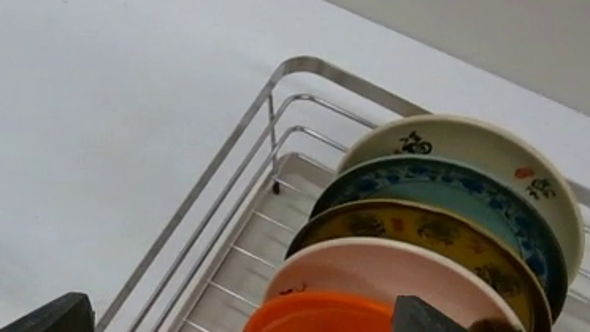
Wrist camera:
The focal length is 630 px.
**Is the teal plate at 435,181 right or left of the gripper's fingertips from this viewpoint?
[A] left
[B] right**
B

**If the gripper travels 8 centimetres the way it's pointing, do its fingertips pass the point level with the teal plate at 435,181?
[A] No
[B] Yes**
A

